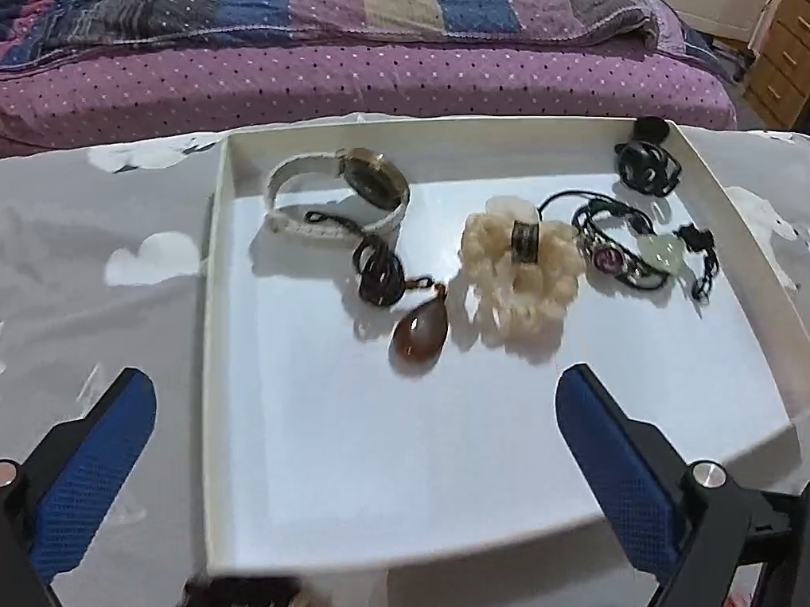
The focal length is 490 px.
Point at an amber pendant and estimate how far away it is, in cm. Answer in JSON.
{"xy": [421, 332], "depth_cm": 22.9}
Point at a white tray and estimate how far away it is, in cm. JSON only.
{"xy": [336, 458], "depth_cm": 20.1}
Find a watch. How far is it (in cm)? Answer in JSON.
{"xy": [376, 182], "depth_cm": 26.8}
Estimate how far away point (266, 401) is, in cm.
21.7
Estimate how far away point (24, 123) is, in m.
0.91
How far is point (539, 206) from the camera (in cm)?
29.8
